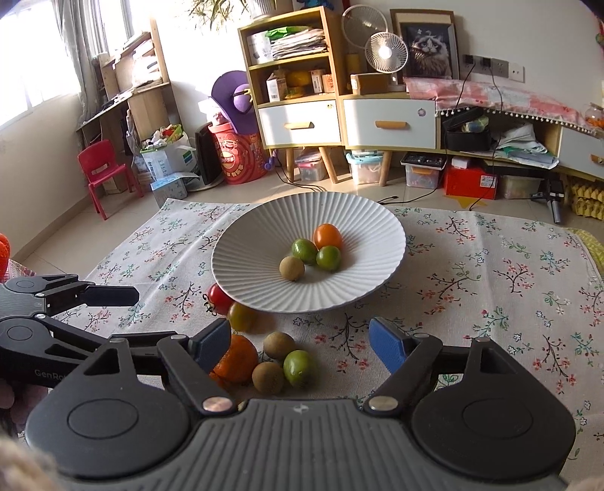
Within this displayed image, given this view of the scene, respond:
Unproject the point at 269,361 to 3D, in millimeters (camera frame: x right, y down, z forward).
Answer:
(-26, 89, 228)

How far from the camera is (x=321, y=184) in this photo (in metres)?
1.248

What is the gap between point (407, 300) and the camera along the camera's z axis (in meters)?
0.252

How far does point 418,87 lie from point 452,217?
0.787 meters

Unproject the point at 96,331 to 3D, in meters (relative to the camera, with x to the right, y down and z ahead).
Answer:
(-0.268, 0.098, 0.290)

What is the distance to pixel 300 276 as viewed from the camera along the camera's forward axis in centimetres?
29.2

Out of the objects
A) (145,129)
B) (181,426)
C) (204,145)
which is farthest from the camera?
(145,129)

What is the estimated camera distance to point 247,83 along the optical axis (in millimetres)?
1139

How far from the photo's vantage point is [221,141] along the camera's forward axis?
4.231 ft

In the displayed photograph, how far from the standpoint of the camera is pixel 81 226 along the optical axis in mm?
1550

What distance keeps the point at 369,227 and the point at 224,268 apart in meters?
0.167

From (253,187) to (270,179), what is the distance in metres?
0.096

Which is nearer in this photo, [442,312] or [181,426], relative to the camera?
[181,426]

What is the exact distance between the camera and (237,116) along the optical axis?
1.185m

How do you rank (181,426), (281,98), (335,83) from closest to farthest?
(181,426) < (335,83) < (281,98)

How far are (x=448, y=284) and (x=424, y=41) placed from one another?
3.806 feet

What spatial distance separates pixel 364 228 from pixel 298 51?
92.2cm

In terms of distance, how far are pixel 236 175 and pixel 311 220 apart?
1.150 meters

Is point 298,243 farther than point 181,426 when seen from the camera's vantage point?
Yes

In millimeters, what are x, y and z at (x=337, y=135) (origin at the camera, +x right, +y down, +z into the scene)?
(152, -490, 1054)

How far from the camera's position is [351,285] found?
0.818 ft

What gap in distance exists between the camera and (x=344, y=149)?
1.182 metres

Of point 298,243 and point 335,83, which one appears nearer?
point 298,243
